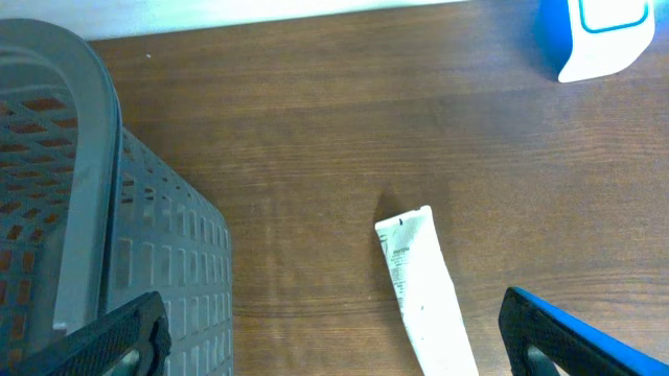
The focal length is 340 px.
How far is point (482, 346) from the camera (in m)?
0.369
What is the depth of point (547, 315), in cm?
7.5
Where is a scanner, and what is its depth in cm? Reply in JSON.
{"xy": [596, 37], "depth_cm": 37.9}
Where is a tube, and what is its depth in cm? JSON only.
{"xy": [423, 292], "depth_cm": 35.5}
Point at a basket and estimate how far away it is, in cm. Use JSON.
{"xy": [95, 210], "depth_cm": 14.3}
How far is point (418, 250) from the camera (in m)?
0.362
